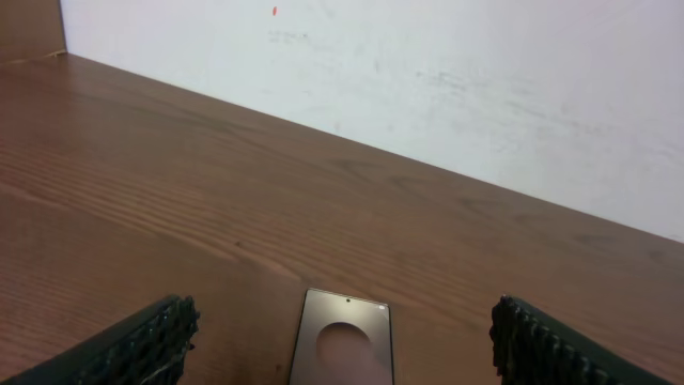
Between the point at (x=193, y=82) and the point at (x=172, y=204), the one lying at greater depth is the point at (x=193, y=82).
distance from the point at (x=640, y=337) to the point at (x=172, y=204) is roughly 52.9 centimeters
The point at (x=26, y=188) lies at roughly 32.1 centimeters from the camera.
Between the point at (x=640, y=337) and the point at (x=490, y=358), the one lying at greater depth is the point at (x=640, y=337).
